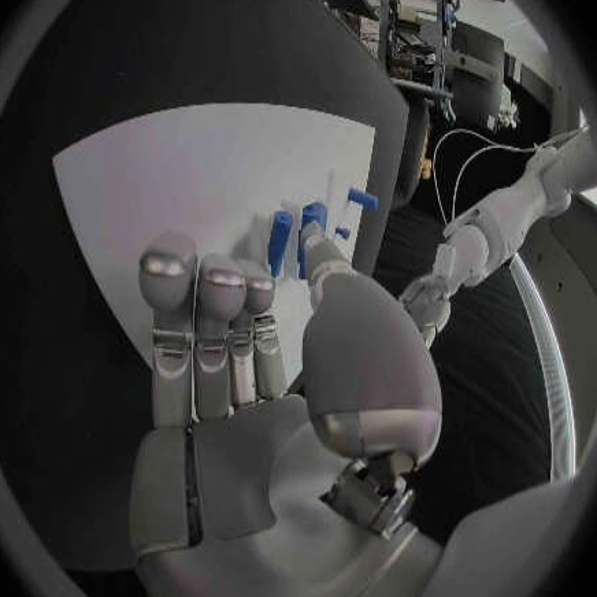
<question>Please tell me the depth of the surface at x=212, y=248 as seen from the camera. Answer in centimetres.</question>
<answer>11.4 cm</answer>
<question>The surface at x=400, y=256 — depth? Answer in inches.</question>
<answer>59.6 in</answer>
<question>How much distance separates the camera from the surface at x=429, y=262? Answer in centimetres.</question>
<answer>151.5 cm</answer>
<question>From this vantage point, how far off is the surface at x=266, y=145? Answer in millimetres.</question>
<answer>113 mm</answer>
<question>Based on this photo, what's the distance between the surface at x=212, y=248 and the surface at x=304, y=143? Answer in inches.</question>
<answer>4.3 in</answer>
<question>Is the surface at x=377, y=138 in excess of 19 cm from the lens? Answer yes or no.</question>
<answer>yes</answer>
